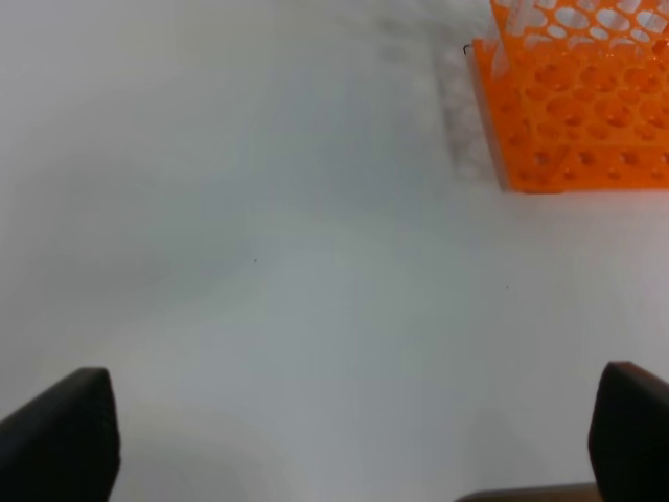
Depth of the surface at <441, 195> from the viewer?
434mm

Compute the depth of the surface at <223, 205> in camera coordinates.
413mm

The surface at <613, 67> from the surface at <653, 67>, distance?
30mm

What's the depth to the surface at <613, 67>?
467mm

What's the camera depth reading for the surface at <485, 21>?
544mm

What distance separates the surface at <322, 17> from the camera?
533mm

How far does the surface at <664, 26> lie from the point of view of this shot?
483mm

